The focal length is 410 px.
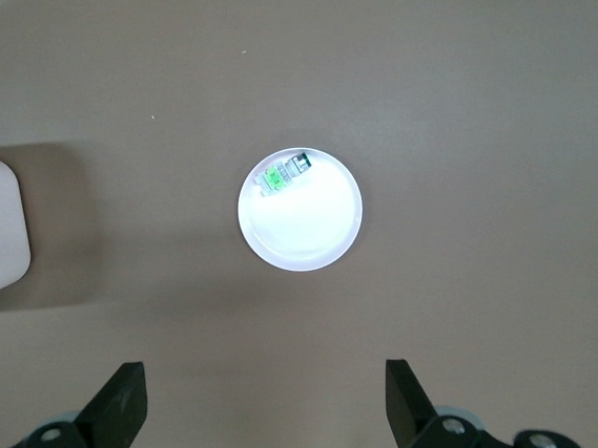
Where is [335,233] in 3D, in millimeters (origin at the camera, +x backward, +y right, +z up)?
(-617, 55, -14)

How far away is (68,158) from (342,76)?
17.01 inches

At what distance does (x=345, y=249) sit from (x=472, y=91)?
0.30 meters

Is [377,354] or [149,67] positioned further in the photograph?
[377,354]

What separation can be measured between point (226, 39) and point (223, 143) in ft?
0.49

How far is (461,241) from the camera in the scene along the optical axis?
2.042 ft

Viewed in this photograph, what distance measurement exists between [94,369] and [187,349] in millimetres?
160

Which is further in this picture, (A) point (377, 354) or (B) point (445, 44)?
(A) point (377, 354)

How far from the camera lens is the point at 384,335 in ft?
2.10

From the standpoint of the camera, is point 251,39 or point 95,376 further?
point 95,376

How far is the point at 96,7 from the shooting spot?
58.5 cm

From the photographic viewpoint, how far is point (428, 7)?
58.2 centimetres

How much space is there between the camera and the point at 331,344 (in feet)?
2.11

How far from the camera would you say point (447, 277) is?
62.9 centimetres

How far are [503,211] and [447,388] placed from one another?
29.4 cm

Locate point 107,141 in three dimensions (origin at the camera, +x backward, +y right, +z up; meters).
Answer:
(-0.609, -0.290, 0.126)

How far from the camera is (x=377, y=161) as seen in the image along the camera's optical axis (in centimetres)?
60.9

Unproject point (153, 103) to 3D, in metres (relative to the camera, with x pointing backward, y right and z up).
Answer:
(-0.601, -0.217, 0.181)

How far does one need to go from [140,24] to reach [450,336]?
26.27 inches

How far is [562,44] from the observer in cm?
58.6

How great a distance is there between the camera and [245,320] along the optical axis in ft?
2.10
